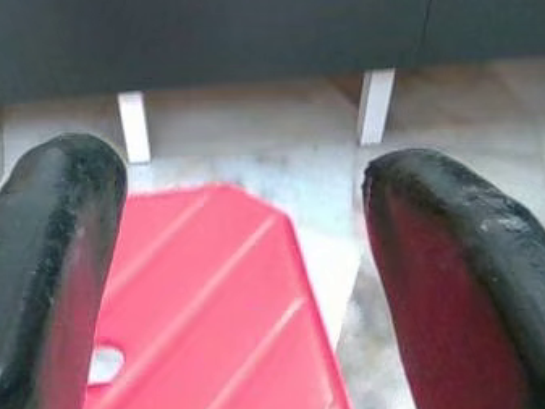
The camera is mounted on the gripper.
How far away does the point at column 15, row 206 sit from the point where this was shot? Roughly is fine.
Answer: ~7 centimeters
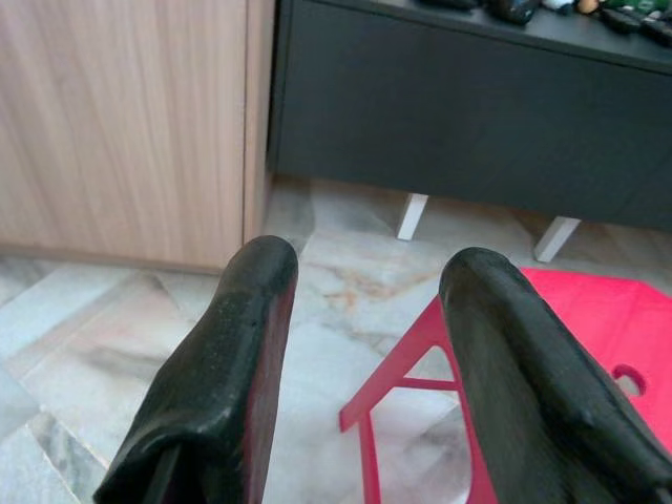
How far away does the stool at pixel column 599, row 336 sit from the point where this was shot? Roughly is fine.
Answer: ~39 centimeters
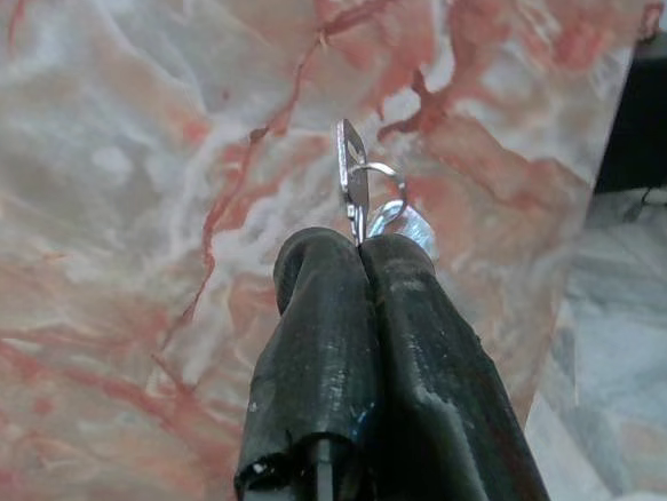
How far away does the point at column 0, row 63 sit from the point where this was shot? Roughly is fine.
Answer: ~25 centimeters
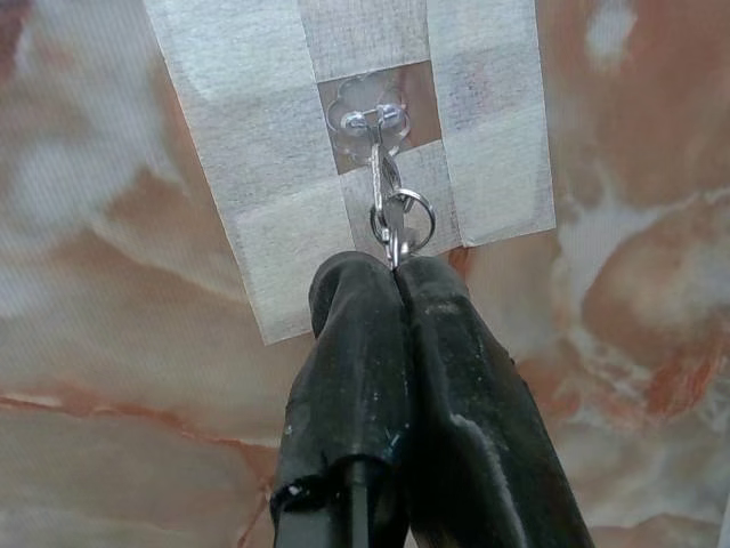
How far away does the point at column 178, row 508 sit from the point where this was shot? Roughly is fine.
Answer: ~15 centimeters
